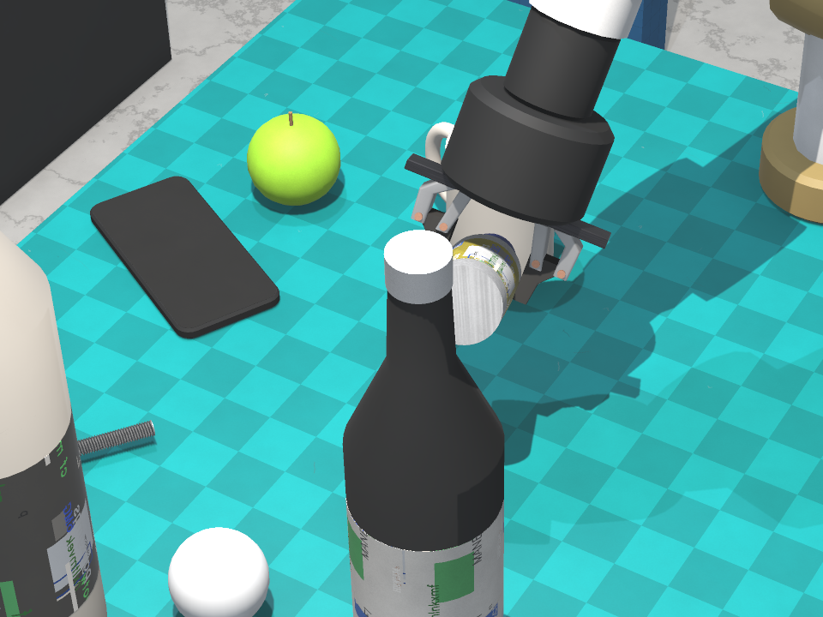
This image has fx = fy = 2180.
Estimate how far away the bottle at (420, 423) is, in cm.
100.5
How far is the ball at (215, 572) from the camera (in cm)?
115.5
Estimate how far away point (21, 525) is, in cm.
107.8
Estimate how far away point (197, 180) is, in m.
1.475
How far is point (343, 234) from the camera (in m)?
1.429
